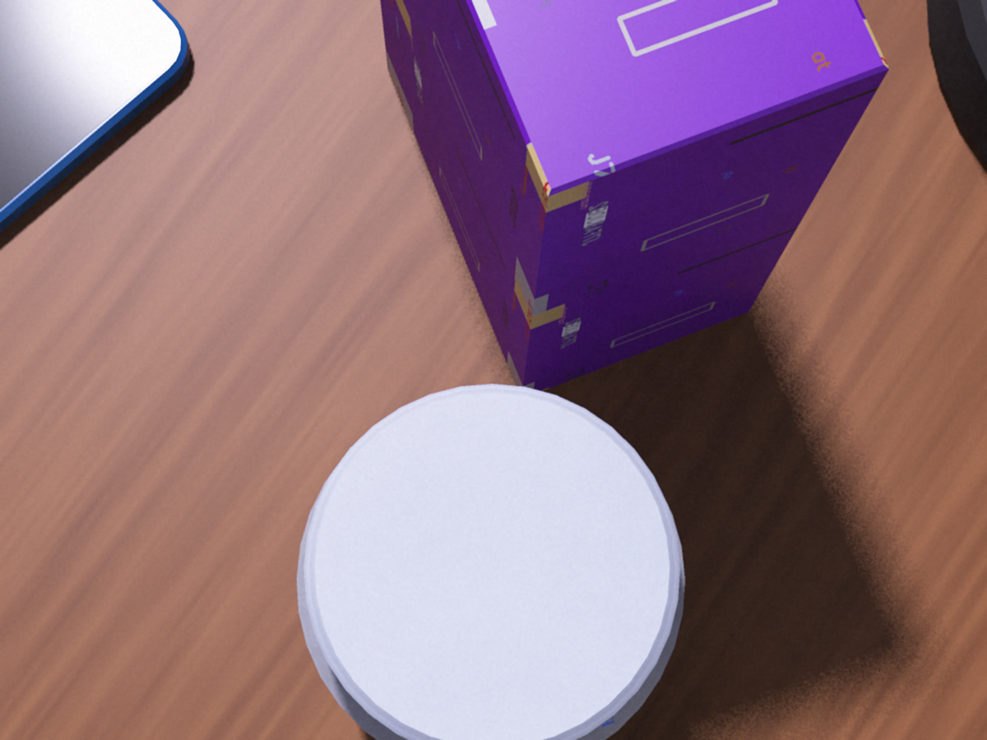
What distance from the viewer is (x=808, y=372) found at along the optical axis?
470 millimetres

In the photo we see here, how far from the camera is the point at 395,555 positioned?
0.329 meters

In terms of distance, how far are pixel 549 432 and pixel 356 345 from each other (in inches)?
5.63

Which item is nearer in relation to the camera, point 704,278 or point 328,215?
point 704,278

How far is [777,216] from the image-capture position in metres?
0.385

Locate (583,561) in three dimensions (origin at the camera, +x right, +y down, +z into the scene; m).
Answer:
(0.015, 0.033, 0.329)

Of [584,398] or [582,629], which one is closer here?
[582,629]

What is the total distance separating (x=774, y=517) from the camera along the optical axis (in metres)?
0.462

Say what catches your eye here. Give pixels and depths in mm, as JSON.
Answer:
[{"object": "jar", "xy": [490, 572], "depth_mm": 329}]

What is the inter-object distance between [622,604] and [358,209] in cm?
17.8

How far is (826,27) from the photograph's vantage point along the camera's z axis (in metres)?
0.315

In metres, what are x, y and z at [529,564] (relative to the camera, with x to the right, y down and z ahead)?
(0.006, 0.033, 0.329)

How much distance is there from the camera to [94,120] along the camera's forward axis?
1.551 ft

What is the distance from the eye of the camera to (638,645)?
0.326 meters

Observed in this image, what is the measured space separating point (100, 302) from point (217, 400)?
0.125ft

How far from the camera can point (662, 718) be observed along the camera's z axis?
45.1 centimetres

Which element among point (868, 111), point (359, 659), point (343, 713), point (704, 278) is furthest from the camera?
point (868, 111)

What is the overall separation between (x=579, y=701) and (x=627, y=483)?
0.126ft
